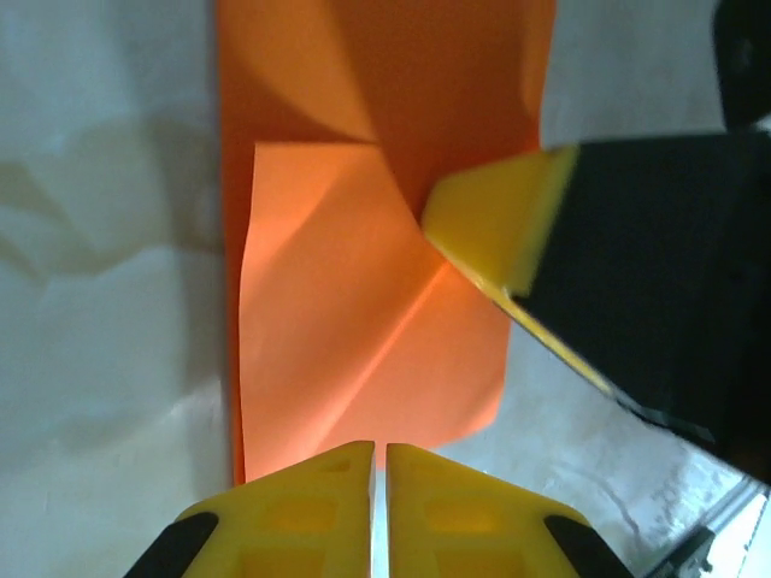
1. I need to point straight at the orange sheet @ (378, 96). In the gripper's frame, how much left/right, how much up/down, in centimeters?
0.1 to the left; 6.5 up
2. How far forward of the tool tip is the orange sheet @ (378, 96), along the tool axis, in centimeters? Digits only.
4.8
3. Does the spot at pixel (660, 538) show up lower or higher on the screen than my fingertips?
lower
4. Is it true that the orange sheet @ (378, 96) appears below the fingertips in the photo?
no
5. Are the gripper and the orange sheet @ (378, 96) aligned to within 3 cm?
no
